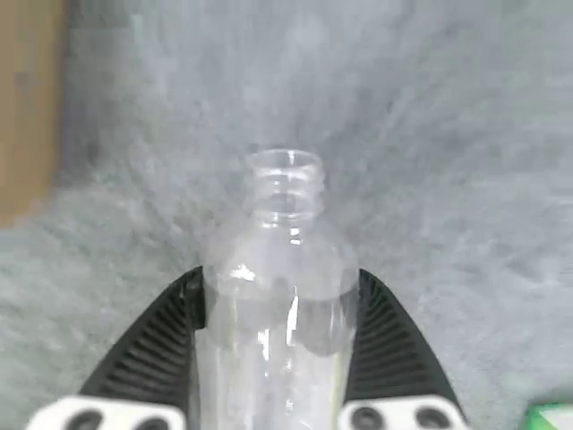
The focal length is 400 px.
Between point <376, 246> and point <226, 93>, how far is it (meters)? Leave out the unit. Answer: 0.103
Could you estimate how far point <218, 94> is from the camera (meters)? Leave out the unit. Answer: 0.172
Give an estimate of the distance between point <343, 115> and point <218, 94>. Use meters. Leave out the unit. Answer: 0.055
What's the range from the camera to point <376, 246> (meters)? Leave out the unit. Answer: 0.204
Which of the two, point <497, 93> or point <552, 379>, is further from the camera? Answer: point <552, 379>
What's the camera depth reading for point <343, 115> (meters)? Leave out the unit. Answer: 0.181
